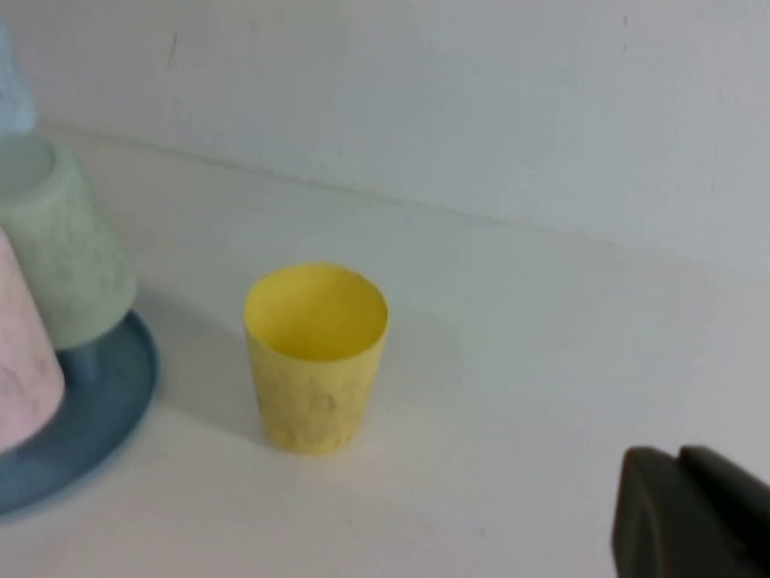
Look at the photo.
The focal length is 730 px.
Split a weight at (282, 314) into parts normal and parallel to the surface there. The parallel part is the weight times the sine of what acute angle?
76°
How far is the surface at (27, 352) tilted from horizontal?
83°
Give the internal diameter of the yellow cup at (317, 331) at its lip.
7.2 cm
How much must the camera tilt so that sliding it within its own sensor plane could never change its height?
49°
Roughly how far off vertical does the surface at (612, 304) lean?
90°
